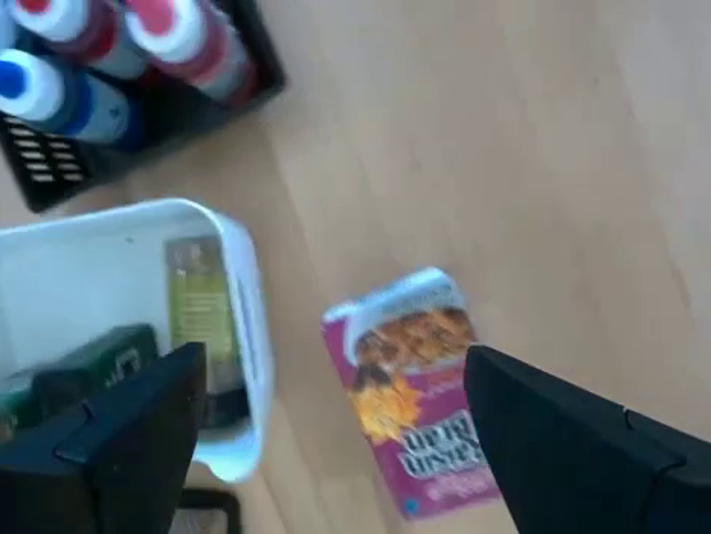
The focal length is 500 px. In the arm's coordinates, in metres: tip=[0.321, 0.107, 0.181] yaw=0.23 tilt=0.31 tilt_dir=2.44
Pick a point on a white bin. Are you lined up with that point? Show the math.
White bin: at (70, 290)
Where the gripper would land: (367, 280)
Error right in the image ≈ -0.194 m
Error up in the image ≈ -0.009 m
Image right, in the arm's axes = (cos(yaw), sin(yaw)) = (cos(0.23), sin(0.23)) = (0.974, 0.228)
Image up, in the arm's axes = (-sin(yaw), cos(yaw)) = (-0.228, 0.974)
Move = error right × image right + error up × image up = -0.194 × (0.974, 0.228) + (-0.009) × (-0.228, 0.974) = (-0.187, -0.053) m
Goal = tip + move = (0.321, 0.107) + (-0.187, -0.053) = (0.134, 0.054) m
Distance to move = √((-0.187)² + (-0.053)²) = 0.194 m
Lined up (within 0.02 m)? 0.194 ≥ 0.02, so no
